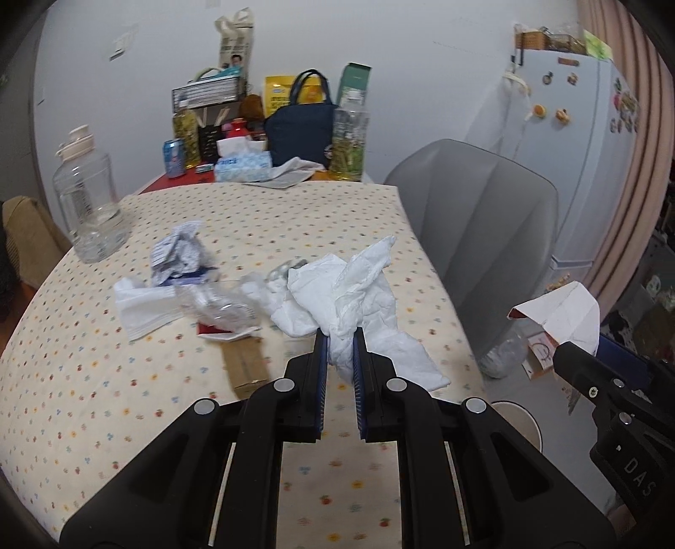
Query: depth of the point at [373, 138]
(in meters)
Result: 0.963 m
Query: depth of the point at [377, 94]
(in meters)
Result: 0.843 m
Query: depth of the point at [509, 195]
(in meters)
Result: 0.488 m
